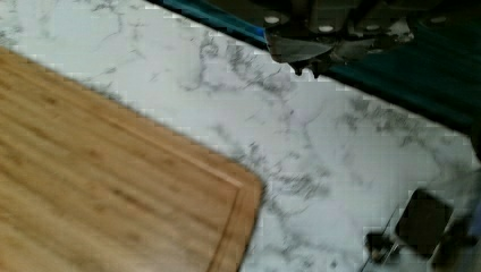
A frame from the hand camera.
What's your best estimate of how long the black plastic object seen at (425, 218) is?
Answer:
37 millimeters.
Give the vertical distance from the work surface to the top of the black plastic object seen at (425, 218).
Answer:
157 millimeters.
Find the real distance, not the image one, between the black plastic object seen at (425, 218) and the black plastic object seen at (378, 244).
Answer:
96 millimeters.
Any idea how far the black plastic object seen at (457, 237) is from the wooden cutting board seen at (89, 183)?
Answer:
330 millimeters.
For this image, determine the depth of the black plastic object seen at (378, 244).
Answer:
307 millimeters.
